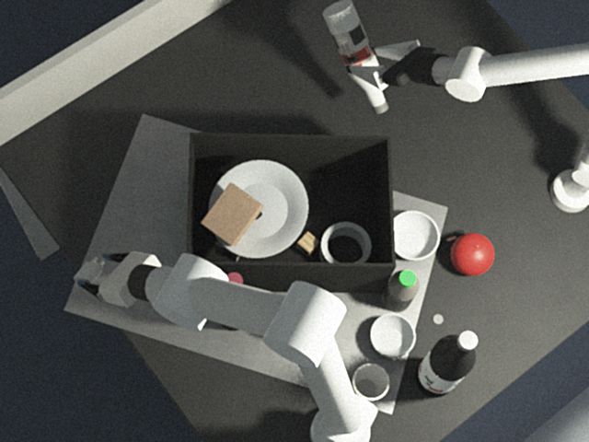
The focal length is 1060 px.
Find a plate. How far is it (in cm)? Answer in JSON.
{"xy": [275, 211], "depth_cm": 200.1}
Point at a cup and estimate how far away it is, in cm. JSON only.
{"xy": [370, 382], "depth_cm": 201.3}
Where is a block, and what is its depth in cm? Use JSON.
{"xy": [307, 244], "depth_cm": 206.9}
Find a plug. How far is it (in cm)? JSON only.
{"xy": [90, 271], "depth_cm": 176.2}
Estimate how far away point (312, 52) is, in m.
2.258
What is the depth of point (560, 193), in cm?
214.0
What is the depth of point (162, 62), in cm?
222.7
